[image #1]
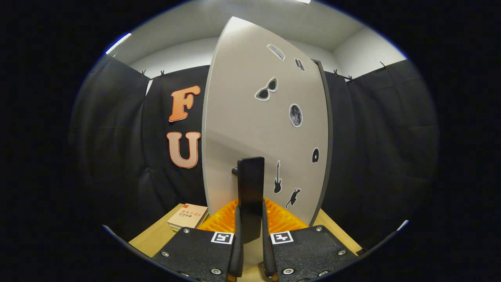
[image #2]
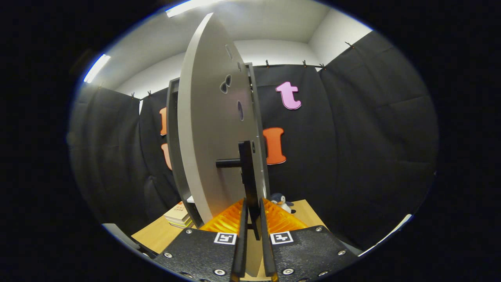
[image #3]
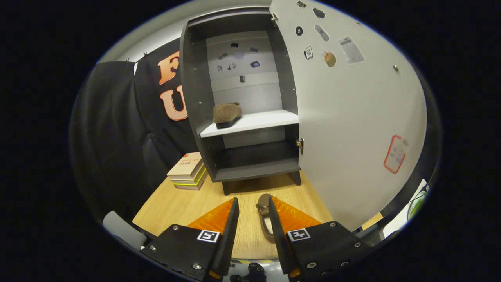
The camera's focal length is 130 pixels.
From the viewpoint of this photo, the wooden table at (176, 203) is 18.2 in away.
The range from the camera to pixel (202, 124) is 16.3 in.
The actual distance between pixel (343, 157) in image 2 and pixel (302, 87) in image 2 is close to 27.1 in.
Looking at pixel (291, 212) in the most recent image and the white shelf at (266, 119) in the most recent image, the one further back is the white shelf at (266, 119) in the most recent image.
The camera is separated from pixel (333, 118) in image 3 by 8.3 in.
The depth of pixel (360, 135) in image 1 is 29.1 in.
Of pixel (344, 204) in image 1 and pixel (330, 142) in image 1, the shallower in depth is pixel (330, 142) in image 1.
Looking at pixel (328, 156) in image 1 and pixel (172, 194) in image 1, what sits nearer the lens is pixel (328, 156) in image 1.
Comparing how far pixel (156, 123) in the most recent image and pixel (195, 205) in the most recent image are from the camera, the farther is pixel (156, 123) in the most recent image.
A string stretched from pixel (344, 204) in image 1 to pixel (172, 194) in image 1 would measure 55.2 in.
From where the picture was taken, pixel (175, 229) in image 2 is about 19.7 in away.
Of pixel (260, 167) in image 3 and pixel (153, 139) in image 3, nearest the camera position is pixel (260, 167) in image 3.
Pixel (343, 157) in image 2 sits 31.4 in from the camera.
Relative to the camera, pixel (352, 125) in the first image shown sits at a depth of 30.1 in.
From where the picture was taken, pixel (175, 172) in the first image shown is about 29.9 in away.
